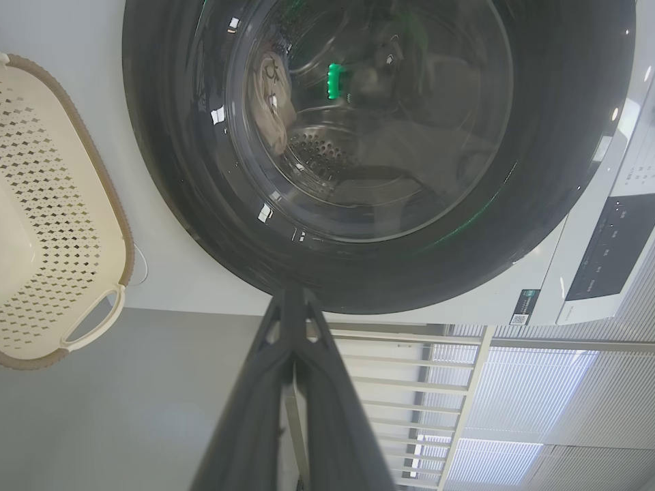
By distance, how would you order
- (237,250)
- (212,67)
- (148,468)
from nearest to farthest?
1. (212,67)
2. (237,250)
3. (148,468)

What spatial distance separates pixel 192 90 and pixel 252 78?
0.252 feet

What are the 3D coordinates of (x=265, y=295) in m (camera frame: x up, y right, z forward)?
(-0.075, -0.091, 0.491)

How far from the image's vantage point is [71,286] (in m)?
0.421

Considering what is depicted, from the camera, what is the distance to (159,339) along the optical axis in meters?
0.748

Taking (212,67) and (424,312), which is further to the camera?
(424,312)

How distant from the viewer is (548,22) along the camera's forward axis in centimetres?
27.6

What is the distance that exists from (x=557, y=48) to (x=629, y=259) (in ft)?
0.884

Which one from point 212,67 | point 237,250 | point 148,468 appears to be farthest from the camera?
point 148,468

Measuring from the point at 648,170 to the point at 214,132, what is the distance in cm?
44.7

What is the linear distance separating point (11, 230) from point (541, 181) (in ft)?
2.090

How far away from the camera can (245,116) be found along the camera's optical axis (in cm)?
38.1

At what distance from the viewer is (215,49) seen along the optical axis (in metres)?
0.312

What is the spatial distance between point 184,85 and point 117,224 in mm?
227

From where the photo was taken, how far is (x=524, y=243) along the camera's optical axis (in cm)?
35.9

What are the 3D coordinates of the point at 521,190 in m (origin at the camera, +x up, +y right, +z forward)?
(0.055, 0.196, 0.345)

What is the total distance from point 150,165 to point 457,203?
1.143ft

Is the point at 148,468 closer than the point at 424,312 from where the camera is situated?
No

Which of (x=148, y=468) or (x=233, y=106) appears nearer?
(x=233, y=106)

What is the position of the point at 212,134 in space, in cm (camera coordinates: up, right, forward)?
(12.0, -12.4, 35.0)

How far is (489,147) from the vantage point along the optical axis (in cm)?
35.4

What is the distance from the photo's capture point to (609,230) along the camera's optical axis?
379 mm

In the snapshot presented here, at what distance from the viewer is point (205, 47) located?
12.04 inches
